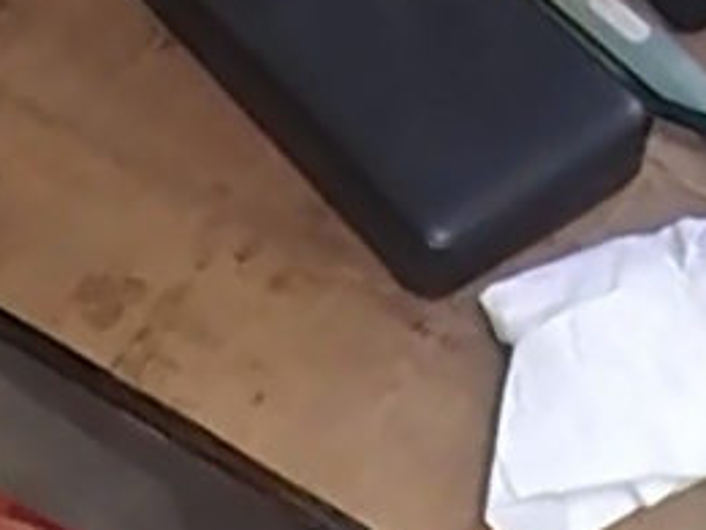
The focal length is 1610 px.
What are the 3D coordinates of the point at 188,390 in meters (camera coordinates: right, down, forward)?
(-0.037, 0.028, 0.365)

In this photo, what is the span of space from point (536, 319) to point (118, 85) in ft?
0.441

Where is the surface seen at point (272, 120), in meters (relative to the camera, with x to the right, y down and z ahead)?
(-0.021, -0.037, 0.411)

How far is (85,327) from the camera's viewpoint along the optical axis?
37.7cm

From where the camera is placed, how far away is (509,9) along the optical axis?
41.6 centimetres

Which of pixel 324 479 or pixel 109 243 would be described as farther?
pixel 109 243

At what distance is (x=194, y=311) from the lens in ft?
1.239

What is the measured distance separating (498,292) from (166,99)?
110 mm

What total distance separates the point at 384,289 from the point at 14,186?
9.6 cm

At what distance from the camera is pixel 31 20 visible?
0.435 metres

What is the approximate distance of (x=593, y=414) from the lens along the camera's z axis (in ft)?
1.125

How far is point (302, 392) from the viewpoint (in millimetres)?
366

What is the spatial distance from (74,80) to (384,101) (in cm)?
8.4

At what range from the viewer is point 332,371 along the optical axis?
0.371 metres

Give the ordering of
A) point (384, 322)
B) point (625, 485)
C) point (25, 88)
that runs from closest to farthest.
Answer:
point (625, 485), point (384, 322), point (25, 88)

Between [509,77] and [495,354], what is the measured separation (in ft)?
0.246

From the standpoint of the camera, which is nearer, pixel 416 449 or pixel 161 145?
pixel 416 449

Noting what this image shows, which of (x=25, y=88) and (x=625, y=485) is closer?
(x=625, y=485)

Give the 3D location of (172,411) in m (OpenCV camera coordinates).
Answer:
(-0.041, 0.033, 0.364)

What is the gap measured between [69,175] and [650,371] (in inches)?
5.95

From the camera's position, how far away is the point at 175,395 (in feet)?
1.195

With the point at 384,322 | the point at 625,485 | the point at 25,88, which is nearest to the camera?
the point at 625,485

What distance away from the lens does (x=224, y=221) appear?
39.4 centimetres
